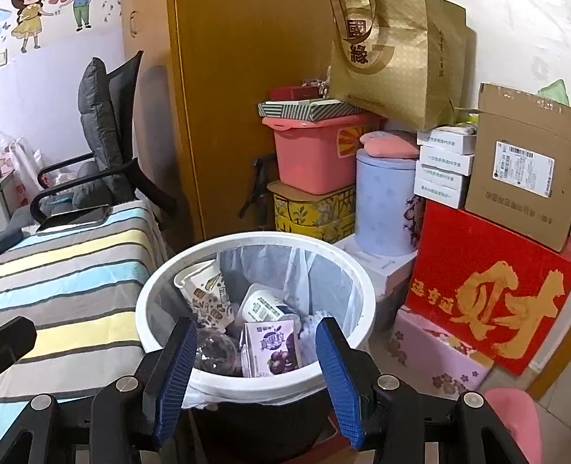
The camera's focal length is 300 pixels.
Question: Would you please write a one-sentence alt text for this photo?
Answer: A black two-fingered gripper reaches towards a round, white-rimmed bin holding discarded packaging, with stacked boxes behind it.

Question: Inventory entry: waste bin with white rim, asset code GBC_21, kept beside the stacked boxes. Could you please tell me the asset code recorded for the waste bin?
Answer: GBC_21

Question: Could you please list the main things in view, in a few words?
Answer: Gripper fingers, bin, discarded packaging, chair, striped fabric, boxes, paper bag

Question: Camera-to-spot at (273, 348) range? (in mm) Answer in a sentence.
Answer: It's roughly 266 millimetres from the lens.

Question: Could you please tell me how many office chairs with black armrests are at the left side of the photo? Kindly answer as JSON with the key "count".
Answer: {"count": 1}

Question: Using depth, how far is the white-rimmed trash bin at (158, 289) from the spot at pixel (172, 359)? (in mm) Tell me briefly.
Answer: Around 245 millimetres.

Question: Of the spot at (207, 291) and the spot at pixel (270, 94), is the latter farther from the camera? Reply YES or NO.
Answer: YES

